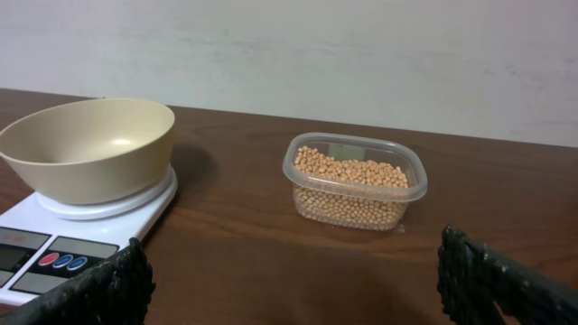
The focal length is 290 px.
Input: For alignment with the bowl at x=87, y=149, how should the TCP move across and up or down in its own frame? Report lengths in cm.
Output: The alignment correction needed for the bowl at x=87, y=149 in the gripper frame is 26.0 cm left and 7.2 cm down.
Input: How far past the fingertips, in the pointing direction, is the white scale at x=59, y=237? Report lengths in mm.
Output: Roughly 153 mm ahead of the tips.
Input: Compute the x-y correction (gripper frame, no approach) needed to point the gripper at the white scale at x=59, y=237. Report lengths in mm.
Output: It's 223 mm left and 115 mm down in the gripper's frame.
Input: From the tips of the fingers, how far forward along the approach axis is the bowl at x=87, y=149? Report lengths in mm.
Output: I'd say 275 mm.
